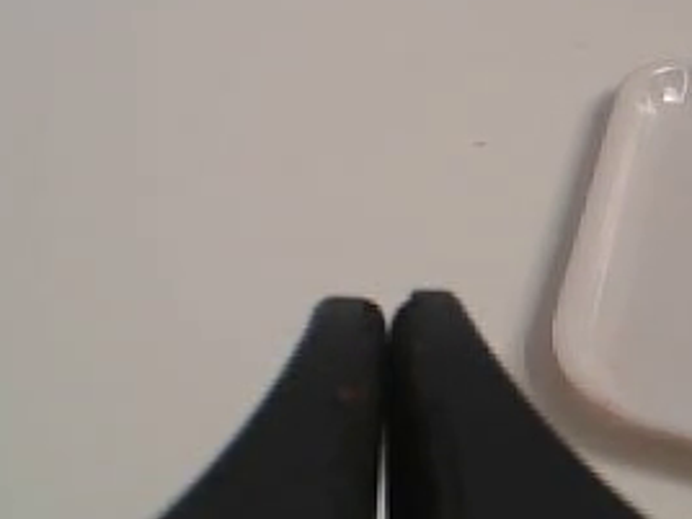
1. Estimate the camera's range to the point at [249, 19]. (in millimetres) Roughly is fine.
524
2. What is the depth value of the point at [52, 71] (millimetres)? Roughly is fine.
495
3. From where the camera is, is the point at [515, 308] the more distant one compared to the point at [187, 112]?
no
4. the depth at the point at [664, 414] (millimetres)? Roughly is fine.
361
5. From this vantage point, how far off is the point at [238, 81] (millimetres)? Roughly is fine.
488
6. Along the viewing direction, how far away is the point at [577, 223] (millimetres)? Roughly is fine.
423
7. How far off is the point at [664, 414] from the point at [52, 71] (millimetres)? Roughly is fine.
270
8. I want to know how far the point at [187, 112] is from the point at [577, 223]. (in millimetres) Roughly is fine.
152
